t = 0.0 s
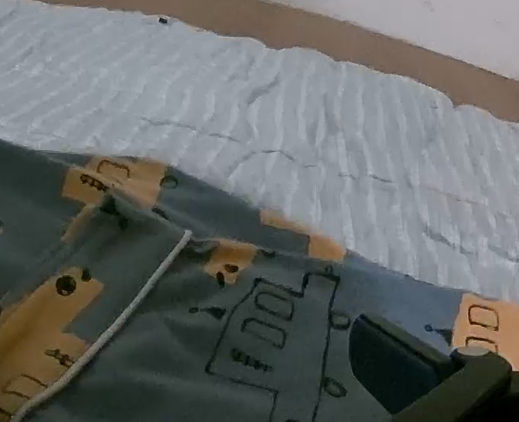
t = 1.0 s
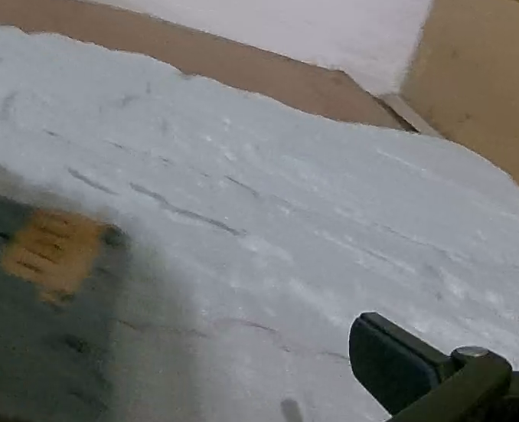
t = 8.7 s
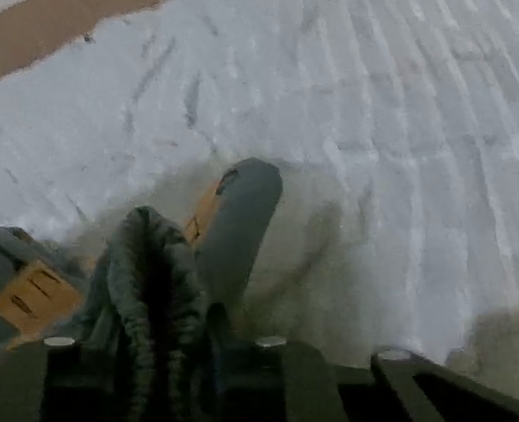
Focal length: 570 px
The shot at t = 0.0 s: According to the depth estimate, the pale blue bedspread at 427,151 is 443 millimeters from the camera.
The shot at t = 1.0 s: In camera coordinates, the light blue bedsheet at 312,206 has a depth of 448 millimeters.
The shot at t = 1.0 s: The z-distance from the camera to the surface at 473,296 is 394 millimeters.
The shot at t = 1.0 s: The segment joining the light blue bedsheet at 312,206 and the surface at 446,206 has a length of 176 millimeters.
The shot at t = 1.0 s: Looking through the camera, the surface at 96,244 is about 265 millimeters away.
